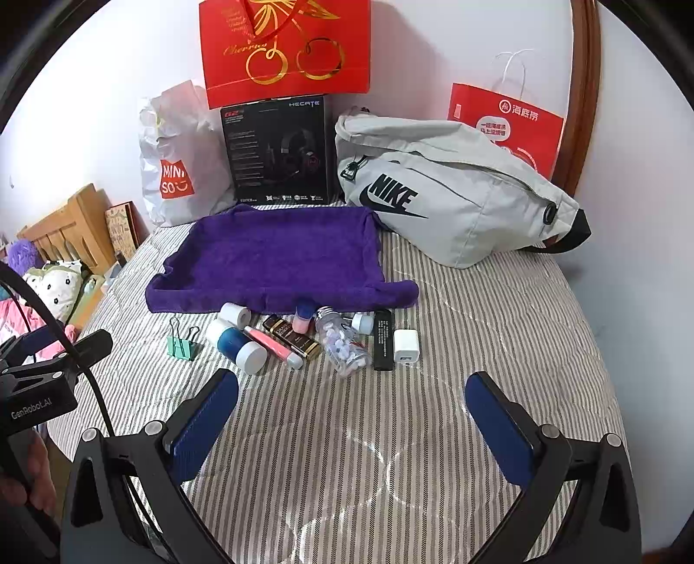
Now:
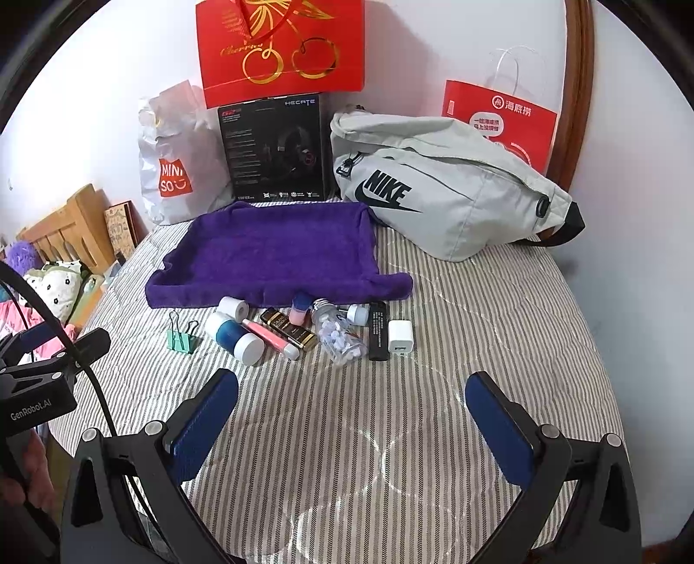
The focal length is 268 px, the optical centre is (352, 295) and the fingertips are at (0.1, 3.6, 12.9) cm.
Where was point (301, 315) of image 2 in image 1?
[304, 323]
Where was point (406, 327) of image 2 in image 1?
[412, 337]
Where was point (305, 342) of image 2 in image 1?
[309, 350]
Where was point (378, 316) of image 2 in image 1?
[384, 325]
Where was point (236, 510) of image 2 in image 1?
[238, 520]
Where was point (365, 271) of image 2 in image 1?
[370, 278]
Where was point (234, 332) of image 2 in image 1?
[236, 340]
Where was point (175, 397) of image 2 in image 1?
[175, 404]
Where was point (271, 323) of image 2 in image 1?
[274, 331]
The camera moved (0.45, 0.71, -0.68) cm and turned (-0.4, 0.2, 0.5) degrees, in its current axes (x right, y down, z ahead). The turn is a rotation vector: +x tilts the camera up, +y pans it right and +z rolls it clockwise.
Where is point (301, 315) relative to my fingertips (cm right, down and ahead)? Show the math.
Same point in image 1: (304, 323)
Lens distortion: small
Without the rotation = (304, 323) rotated by (0.4, -0.2, -0.5) degrees = (303, 322)
Shift in y = 322 - 315 = 7 px, too small to triangulate
Depth by eye: about 30.3 cm
Right of the camera = (x - centre x) * depth / focal length = (301 - 352) * 30.3 / 268 = -5.8 cm
Down from the camera = (y - centre y) * depth / focal length = (315 - 295) * 30.3 / 268 = 2.3 cm
Offset = (right, down, depth) - fingertips = (-5.8, 2.3, 30.3) - (0.1, 3.6, 12.9) = (-5.9, -1.3, 17.4) cm
Would the fingertips close on that exact spot? no
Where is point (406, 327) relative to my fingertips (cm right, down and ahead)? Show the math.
Same point in image 1: (412, 337)
Lens distortion: small
Without the rotation = (412, 337) rotated by (0.4, -0.2, -0.5) degrees = (411, 335)
Shift in y = 335 - 327 = 8 px, too small to triangulate
Depth by eye: about 29.2 cm
Right of the camera: about 6.0 cm
Down from the camera: about 3.6 cm
Offset = (right, down, depth) - fingertips = (6.0, 3.6, 29.2) - (0.1, 3.6, 12.9) = (5.9, 0.0, 16.3) cm
Would the fingertips close on that exact spot? no
